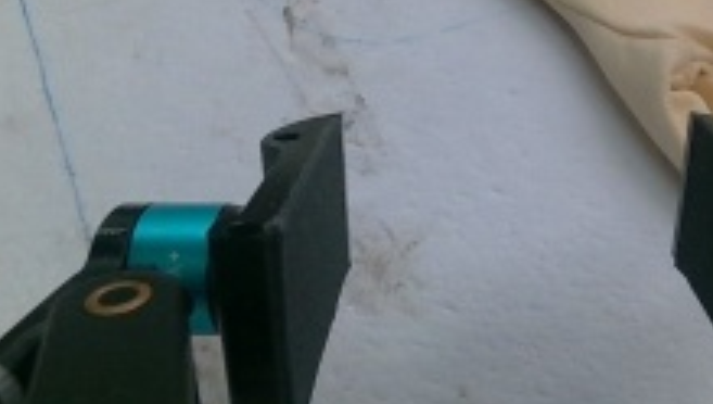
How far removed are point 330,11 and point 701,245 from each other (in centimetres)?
11.8

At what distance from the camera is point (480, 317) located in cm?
12.9

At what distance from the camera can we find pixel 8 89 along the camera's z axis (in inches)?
6.52

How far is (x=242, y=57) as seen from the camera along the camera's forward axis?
172 mm

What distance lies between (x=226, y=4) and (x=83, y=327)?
13.0 centimetres

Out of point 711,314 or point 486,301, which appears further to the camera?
point 486,301

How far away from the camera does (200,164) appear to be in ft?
0.50

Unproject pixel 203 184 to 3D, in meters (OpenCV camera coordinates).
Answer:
(-0.030, -0.004, 0.149)

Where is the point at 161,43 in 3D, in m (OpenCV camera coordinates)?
(-0.046, -0.038, 0.175)

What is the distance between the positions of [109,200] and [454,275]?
0.227 feet

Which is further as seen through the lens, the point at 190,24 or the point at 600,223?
the point at 190,24

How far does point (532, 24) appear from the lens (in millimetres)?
179

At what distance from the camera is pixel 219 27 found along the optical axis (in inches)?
7.01

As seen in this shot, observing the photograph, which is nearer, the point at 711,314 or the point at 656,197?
the point at 711,314

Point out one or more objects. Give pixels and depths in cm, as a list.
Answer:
- white foam mat [8,17]: 18.1 cm

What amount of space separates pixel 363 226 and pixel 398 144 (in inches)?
0.90

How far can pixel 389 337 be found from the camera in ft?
0.42

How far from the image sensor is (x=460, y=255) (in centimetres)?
13.7
